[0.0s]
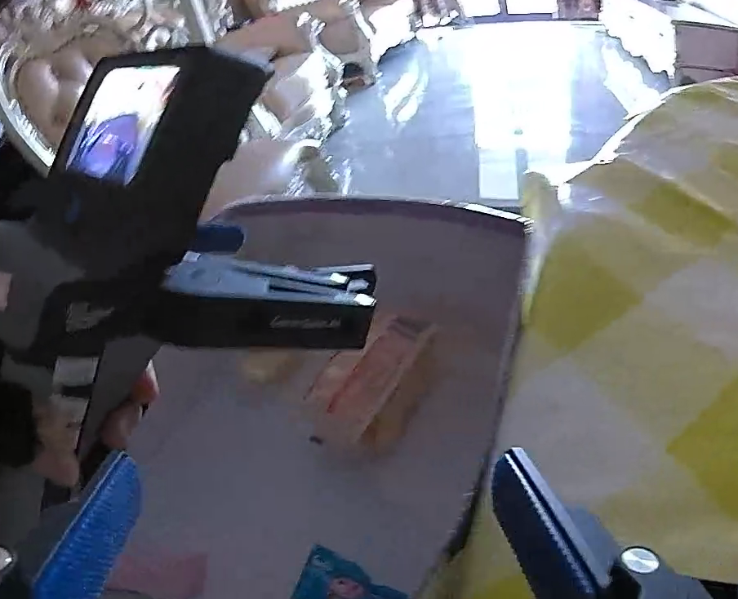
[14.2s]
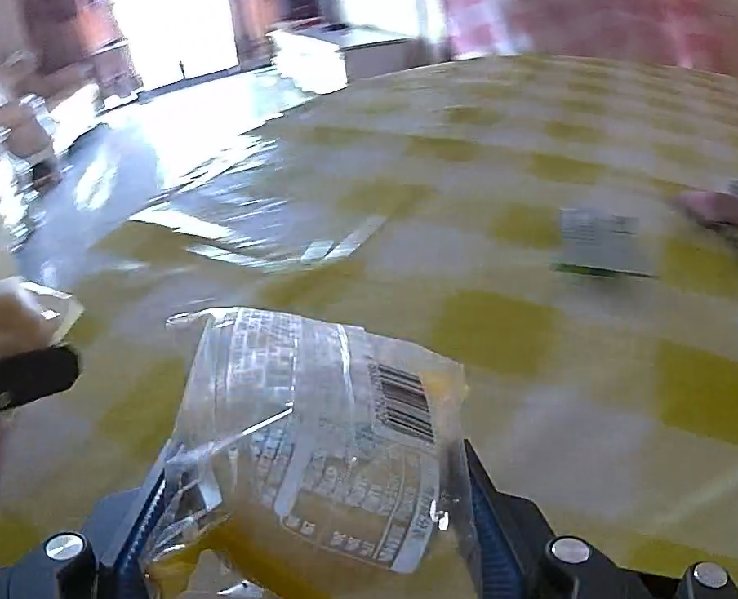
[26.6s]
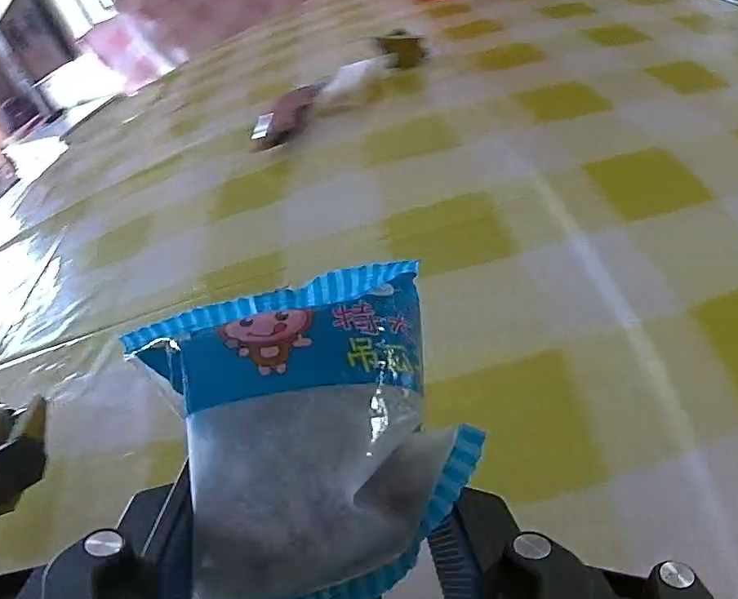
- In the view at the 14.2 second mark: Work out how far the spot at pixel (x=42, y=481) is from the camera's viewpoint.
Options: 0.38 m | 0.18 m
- 0.18 m
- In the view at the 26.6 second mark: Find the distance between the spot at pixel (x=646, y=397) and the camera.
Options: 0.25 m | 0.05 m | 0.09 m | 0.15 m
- 0.15 m
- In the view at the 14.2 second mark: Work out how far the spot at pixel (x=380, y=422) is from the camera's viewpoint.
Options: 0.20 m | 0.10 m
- 0.10 m
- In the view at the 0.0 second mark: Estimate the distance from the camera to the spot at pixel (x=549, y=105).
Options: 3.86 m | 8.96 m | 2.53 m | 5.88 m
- 2.53 m
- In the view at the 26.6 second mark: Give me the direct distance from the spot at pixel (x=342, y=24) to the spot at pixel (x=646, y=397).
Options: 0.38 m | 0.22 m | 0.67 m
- 0.67 m
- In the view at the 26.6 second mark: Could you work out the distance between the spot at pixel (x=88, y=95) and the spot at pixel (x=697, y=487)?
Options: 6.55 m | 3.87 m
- 3.87 m
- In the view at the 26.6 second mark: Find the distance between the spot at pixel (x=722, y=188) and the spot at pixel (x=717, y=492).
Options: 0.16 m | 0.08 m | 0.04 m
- 0.16 m
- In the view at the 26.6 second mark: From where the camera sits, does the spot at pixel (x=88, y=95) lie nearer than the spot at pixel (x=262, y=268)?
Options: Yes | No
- No
